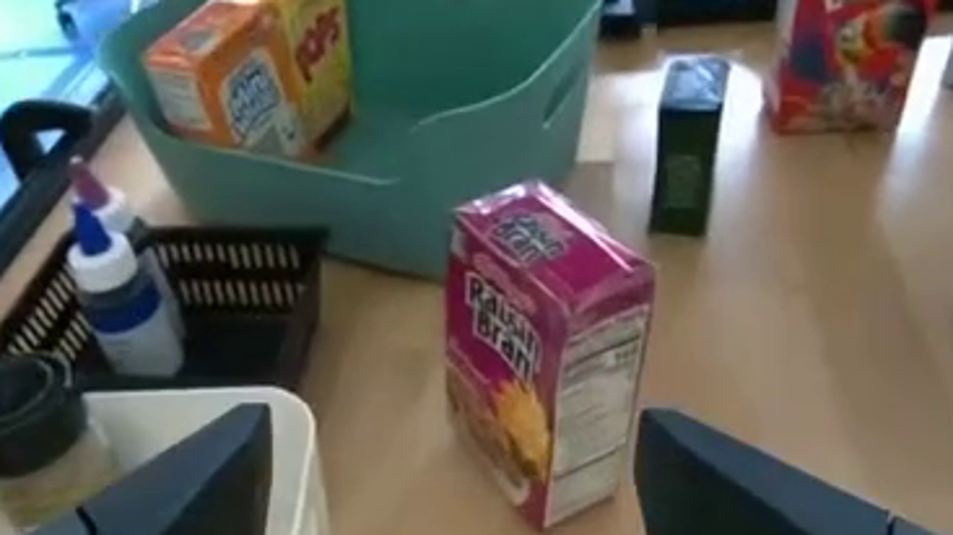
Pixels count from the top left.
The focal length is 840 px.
- sideways move to the pink box at column 546, row 351: right by 1.9 inches
- fingertip plane to the pink box at column 546, row 351: 6.5 inches
